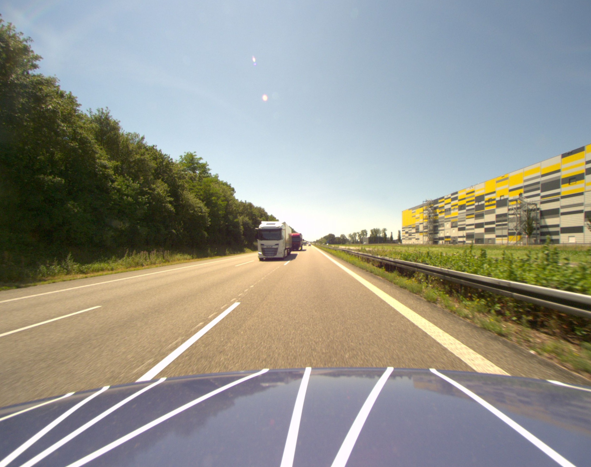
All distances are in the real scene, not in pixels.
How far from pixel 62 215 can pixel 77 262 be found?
366 centimetres

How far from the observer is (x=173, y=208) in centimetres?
3331

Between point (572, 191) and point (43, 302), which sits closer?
point (43, 302)

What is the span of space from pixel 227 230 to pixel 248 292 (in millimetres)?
46031

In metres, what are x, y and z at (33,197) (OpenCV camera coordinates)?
(-17.77, -2.38, 17.70)

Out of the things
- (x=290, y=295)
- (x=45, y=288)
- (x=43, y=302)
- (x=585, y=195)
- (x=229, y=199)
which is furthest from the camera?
(x=585, y=195)

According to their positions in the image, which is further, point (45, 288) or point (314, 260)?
point (314, 260)

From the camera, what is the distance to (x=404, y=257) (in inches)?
378

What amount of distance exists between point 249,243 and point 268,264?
47.8 meters

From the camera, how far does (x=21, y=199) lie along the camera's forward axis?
1558cm

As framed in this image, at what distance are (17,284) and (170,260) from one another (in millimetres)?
13515

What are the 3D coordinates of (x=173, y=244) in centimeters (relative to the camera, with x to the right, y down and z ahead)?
(-1565, 148, 3223)

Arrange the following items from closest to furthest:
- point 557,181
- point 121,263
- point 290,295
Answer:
1. point 290,295
2. point 121,263
3. point 557,181

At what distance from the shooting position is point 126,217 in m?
25.6

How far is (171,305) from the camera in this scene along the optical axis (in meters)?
7.05

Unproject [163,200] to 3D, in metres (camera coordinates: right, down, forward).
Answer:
(-15.54, -3.76, 29.94)

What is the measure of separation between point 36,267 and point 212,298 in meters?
14.3

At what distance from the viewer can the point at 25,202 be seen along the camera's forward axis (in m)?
16.4

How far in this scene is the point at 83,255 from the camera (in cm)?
1898

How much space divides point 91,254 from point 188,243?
1673cm

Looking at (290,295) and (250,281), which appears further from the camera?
(250,281)

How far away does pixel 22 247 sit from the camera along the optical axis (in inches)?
606

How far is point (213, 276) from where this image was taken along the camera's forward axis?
13429 millimetres
